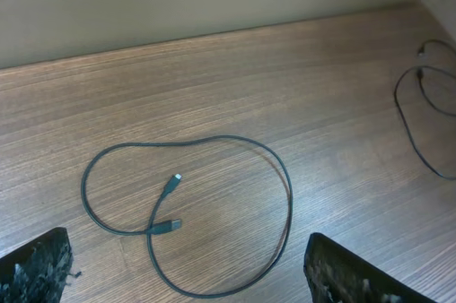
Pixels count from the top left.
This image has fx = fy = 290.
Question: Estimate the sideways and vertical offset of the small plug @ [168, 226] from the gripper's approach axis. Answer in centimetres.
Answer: 3.0 cm left, 19.1 cm down

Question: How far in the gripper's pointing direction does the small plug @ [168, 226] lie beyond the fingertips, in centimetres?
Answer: 22.0 cm

